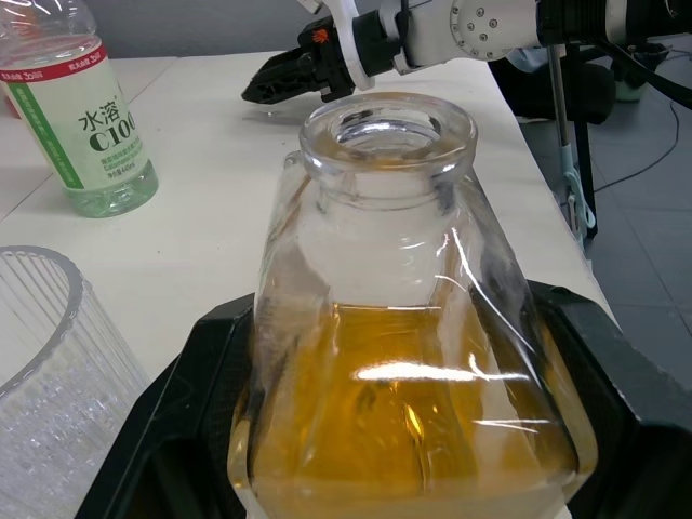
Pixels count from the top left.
What is the distance between the camera and the point at (x=47, y=359)?
9.6 centimeters.

What is the distance between the camera and the point at (x=17, y=421)?
9.6 centimeters.

What is the distance between the camera and the point at (x=626, y=344)?
6.6 centimeters.

What is the distance between the camera and the point at (x=87, y=84)?
25.7 centimeters.

What is the distance between the camera and the point at (x=140, y=188)?
30.7 centimeters.

What is the distance between the camera and the point at (x=93, y=428)?
11.7 centimeters.

